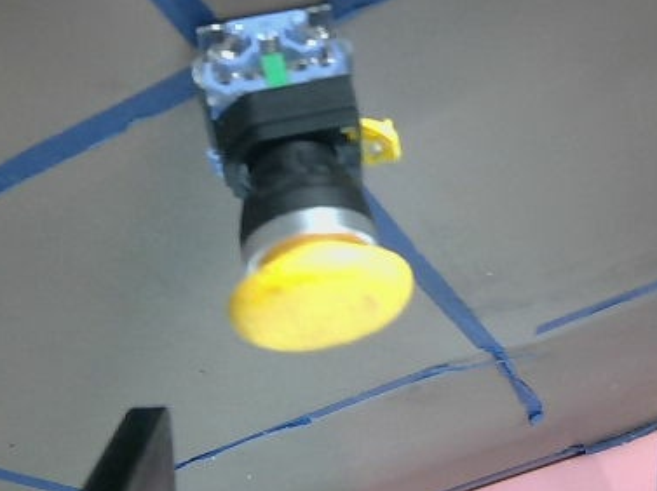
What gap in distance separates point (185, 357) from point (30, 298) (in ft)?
0.264

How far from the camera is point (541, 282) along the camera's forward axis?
353mm

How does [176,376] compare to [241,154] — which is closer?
[241,154]

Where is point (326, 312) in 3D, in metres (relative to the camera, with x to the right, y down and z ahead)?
(0.000, 0.014, 0.168)

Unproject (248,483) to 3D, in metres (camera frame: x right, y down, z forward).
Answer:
(-0.049, 0.146, 0.507)

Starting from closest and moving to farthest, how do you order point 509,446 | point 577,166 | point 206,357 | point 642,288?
point 577,166
point 206,357
point 642,288
point 509,446

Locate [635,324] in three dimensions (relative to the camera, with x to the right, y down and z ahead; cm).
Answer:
(15.7, 4.1, 41.5)

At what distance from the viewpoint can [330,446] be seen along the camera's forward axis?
48.0 centimetres

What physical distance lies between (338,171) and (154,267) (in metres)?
0.131

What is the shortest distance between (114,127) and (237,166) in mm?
60

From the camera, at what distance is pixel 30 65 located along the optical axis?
7.78 inches

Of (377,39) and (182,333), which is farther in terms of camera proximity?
(182,333)

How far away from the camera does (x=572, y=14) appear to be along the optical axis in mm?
217

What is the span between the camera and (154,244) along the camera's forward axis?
271 millimetres

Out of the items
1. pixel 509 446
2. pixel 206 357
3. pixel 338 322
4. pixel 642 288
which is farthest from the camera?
pixel 509 446

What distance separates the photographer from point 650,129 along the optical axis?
27.0 cm

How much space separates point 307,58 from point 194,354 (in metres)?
0.195

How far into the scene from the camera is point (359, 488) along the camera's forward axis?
56.6 cm

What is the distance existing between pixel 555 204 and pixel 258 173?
0.162m

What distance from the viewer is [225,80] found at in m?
0.178

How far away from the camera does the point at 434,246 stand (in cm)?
30.8

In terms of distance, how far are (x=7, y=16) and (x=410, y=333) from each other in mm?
235

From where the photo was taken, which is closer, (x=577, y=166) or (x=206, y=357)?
(x=577, y=166)
